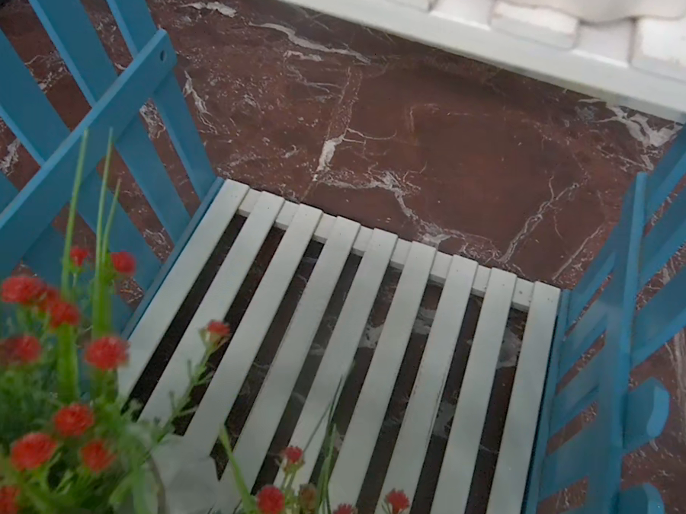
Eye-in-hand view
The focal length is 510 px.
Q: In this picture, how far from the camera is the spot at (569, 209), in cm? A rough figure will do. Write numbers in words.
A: Forty-two centimetres.
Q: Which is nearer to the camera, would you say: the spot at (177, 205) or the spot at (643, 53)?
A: The spot at (643, 53).
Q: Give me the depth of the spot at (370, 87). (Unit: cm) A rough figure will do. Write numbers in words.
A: Forty-nine centimetres.
